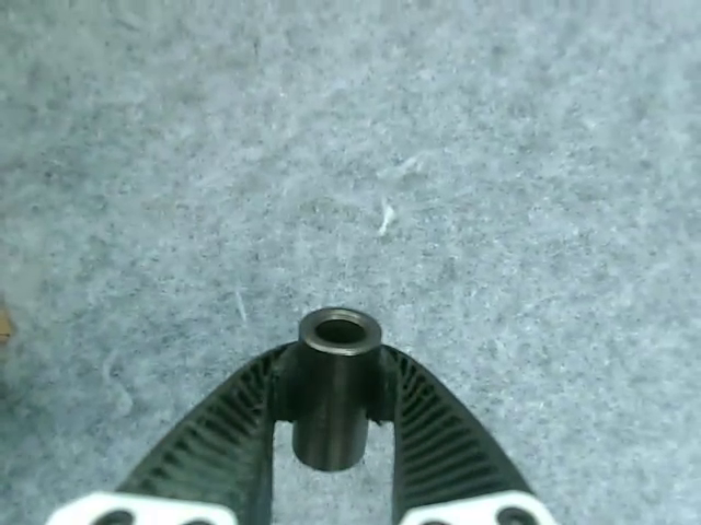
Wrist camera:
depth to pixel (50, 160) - 18cm
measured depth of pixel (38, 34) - 19cm
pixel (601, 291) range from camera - 16cm
